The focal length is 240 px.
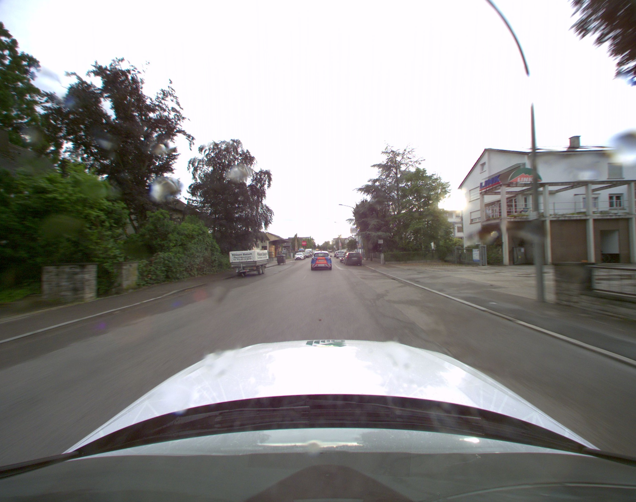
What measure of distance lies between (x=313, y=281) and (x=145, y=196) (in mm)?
12435

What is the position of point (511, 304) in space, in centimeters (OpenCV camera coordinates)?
(508, 146, 638)

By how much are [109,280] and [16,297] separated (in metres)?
2.56

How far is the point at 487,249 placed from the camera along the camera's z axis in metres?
18.5

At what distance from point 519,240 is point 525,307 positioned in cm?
1968

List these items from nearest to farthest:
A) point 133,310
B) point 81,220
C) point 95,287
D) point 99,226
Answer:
point 133,310 → point 95,287 → point 81,220 → point 99,226

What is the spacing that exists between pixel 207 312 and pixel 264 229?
59.3ft

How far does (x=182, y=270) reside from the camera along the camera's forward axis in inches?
550

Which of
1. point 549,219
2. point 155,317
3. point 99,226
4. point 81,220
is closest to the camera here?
point 155,317

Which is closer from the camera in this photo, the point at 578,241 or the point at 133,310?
the point at 133,310

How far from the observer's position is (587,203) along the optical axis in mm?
18831

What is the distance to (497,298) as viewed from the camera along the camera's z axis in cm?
721

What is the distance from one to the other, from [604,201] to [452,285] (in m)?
23.6

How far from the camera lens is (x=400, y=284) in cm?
1122

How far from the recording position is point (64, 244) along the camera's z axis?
360 inches

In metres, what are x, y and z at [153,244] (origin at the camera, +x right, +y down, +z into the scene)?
(-9.48, -0.26, 13.35)

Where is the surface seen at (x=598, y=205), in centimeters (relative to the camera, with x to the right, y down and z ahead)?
(2432, -382, 2100)

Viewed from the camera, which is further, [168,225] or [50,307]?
[168,225]

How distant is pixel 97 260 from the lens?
10.1 m

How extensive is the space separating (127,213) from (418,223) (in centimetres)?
2176

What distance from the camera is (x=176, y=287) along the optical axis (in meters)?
11.5

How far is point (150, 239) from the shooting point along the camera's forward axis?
13.9m
